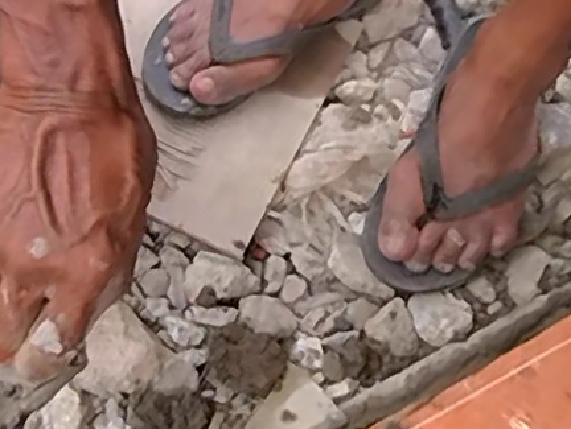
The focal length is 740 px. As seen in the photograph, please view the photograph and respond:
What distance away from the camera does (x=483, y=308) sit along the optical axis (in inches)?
24.30

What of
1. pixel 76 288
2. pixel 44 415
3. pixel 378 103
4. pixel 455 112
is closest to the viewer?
pixel 76 288

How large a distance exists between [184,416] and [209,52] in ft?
0.964

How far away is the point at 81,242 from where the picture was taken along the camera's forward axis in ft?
0.961

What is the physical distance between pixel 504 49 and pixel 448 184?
0.108m

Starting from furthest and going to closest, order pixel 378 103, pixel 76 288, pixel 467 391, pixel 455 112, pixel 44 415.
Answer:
pixel 378 103 > pixel 455 112 > pixel 44 415 > pixel 467 391 > pixel 76 288

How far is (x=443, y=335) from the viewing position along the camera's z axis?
0.594 meters

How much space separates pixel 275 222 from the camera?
0.615 metres

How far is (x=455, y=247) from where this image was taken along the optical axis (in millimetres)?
594

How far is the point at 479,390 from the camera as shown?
426mm

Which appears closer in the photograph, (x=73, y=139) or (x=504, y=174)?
(x=73, y=139)

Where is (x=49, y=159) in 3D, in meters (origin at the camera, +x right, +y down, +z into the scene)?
(-0.099, -0.023, 0.302)

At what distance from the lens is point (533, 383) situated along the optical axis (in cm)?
43.3

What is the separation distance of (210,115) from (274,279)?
14.8cm

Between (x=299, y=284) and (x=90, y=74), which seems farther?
(x=299, y=284)

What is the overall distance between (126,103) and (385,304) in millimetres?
352

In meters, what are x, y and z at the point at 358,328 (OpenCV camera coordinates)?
(0.058, 0.092, 0.611)

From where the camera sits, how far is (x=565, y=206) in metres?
0.664

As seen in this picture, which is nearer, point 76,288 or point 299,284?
point 76,288

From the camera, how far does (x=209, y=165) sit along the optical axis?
1.989 feet

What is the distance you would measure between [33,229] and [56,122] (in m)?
0.047

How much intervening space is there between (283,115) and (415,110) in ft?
0.412

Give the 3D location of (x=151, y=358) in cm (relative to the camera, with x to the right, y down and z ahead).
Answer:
(-9.9, 10.5, 53.6)
